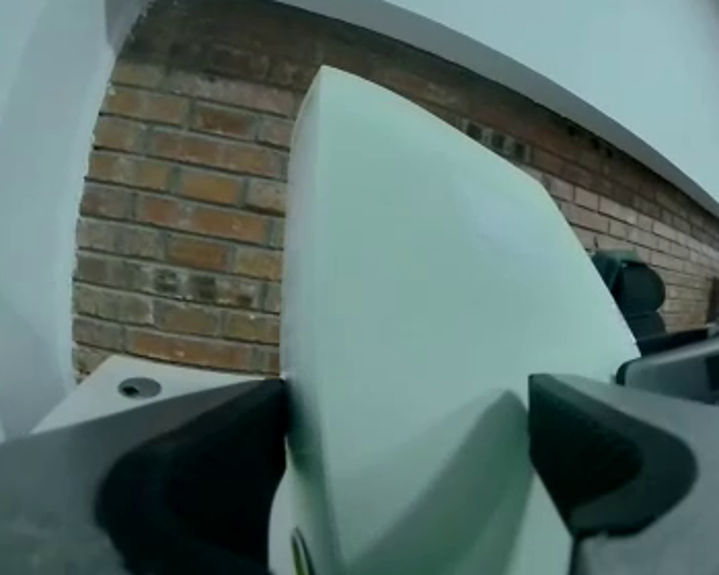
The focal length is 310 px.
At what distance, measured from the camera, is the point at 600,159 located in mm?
678

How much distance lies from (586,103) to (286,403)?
75.5cm

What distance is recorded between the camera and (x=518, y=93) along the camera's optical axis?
576 mm

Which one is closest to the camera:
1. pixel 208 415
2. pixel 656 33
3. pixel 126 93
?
pixel 208 415

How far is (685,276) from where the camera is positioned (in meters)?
0.923

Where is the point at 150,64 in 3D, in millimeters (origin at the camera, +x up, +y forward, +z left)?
(370, 414, 391)

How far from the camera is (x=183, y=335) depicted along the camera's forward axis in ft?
1.750

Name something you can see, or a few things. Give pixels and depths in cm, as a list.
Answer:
- folder [415,370]: 8.4 cm

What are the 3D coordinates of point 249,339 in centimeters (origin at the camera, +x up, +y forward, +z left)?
(-9.7, 56.1, 19.8)

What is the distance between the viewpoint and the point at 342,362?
0.253 ft

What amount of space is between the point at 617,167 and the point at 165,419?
111.4 cm

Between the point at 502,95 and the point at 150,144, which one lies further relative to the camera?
the point at 502,95

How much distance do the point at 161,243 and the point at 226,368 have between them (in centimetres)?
24.8

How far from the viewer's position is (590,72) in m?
0.451

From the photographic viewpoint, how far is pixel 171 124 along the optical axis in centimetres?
45.1

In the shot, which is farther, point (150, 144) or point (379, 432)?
point (150, 144)

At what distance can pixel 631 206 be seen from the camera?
2.452 ft

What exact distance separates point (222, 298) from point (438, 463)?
1.729 ft
